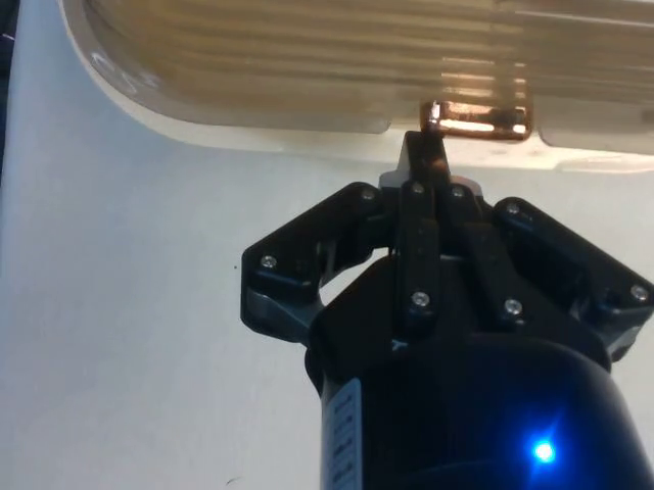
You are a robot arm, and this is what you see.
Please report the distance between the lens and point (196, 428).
22 in
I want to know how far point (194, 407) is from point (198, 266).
5 in
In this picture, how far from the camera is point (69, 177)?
19 in
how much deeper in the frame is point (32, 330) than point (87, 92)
3 in
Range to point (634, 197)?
20 in
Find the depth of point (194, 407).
22 in
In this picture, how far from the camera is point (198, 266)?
20 in
